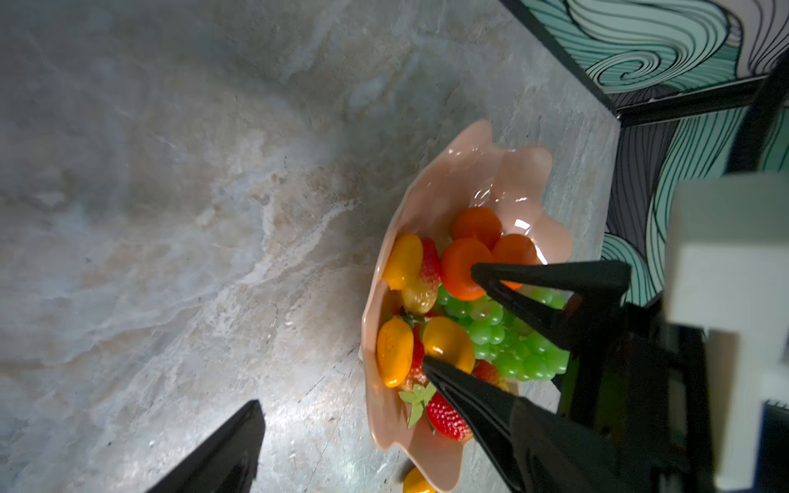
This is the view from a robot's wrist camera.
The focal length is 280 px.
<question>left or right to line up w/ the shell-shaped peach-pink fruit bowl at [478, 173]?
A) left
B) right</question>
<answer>B</answer>
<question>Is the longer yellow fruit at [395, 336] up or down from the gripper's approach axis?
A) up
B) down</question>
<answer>B</answer>
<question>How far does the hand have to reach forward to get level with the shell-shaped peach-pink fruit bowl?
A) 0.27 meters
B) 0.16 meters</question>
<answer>B</answer>
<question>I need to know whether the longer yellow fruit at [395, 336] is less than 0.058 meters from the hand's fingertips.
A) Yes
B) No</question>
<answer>B</answer>
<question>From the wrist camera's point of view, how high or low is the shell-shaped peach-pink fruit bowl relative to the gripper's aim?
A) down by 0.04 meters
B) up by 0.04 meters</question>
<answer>B</answer>
